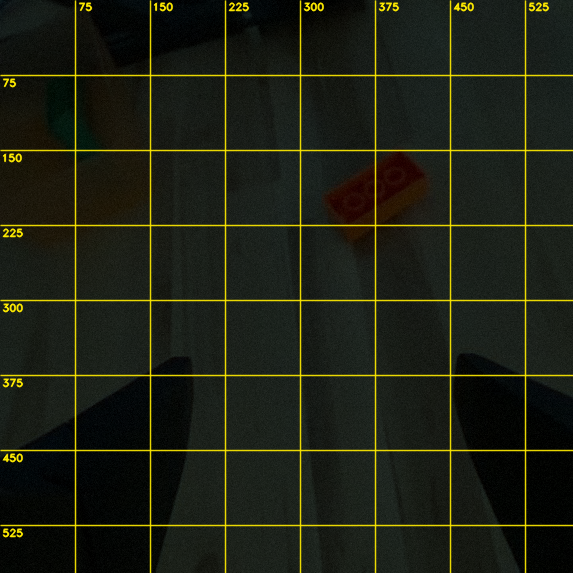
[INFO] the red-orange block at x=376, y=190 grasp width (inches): 1.5
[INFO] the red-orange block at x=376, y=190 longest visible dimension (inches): 2.7
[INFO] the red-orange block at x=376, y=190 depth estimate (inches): 13.4
